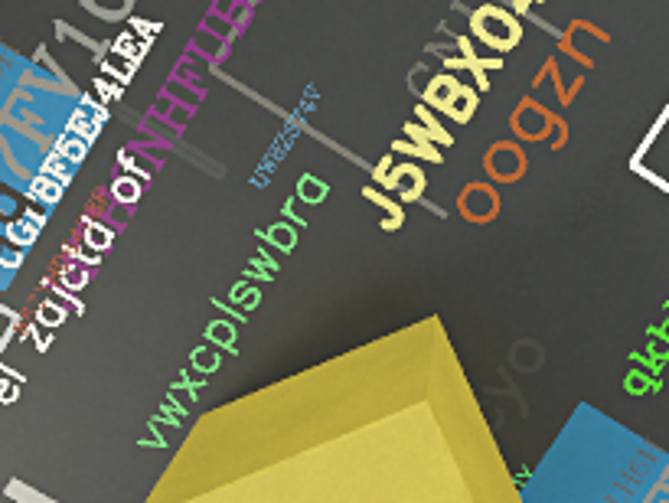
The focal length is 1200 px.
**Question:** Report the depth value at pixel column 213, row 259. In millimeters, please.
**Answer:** Somewhere near 265 mm.

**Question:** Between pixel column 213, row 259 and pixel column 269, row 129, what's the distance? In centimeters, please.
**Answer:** 3.1 cm or so.

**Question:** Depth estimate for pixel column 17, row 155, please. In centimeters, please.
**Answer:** About 26.5 cm from the camera.

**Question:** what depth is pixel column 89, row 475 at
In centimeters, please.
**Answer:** 27.8 cm or so.

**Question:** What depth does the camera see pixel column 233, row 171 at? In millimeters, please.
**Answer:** Roughly 260 mm.

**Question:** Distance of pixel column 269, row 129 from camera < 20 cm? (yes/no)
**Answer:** no

